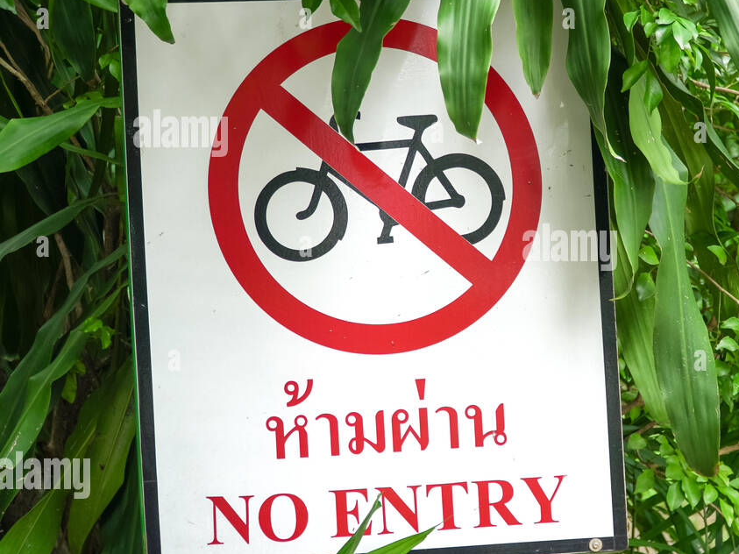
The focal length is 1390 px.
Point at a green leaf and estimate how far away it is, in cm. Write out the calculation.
Location: (684, 339)
Edges: (677, 161), (702, 474)
Size in the image = √((702 − 677)² + (474 − 161)²) = 314 px
Actual size ≈ 29.3 cm
Depth = focal length × actual size / size in the image = 1390 × 29.3 / 314 = 129.7 cm
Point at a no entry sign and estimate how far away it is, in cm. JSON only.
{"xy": [364, 300], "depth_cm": 128.5}
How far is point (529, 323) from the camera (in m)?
1.30
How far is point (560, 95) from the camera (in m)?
1.30
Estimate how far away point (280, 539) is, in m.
1.27
